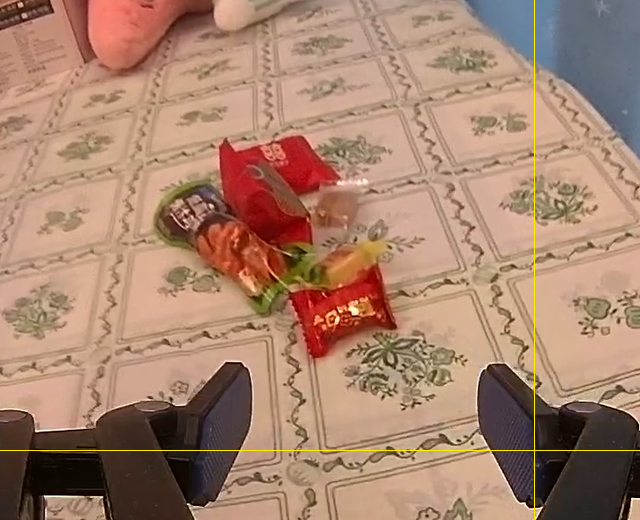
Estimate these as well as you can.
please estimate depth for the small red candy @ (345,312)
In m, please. 0.303
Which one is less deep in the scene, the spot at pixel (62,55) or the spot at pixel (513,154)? spot at pixel (513,154)
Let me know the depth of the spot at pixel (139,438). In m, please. 0.087
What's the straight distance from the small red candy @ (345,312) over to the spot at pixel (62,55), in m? 0.497
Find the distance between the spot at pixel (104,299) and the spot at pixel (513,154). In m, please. 0.260
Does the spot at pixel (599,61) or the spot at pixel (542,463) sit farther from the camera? spot at pixel (599,61)
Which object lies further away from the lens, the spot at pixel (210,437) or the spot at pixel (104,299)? spot at pixel (104,299)
